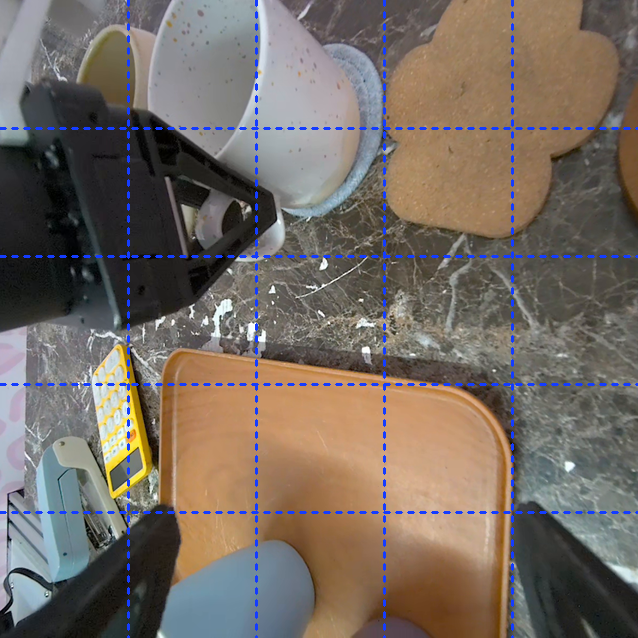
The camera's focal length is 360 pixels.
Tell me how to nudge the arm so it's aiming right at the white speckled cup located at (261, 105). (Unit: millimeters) left: 33 mm; up: 95 mm
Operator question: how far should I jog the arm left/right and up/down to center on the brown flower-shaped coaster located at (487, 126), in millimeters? right: 79 mm; up: 88 mm
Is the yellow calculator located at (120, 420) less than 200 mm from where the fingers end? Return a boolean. false
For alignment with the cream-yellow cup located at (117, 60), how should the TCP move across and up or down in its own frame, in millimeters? left: 155 mm; up: 127 mm
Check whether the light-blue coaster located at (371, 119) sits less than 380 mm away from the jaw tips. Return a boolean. true
